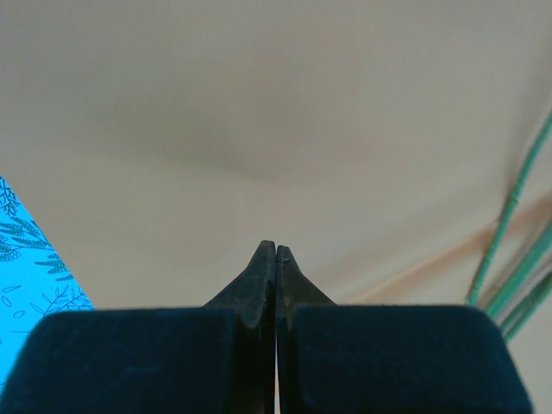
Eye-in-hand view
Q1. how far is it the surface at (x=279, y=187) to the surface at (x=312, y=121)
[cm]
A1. About 4.0 centimeters

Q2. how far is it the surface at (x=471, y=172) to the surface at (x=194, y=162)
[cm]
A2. About 16.8 centimeters

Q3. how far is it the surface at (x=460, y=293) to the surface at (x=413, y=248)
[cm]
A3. About 5.6 centimeters

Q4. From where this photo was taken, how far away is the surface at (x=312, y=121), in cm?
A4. About 18.3 centimeters

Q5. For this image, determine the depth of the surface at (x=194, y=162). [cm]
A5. About 17.9 centimeters

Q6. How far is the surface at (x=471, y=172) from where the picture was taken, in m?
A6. About 0.209 meters

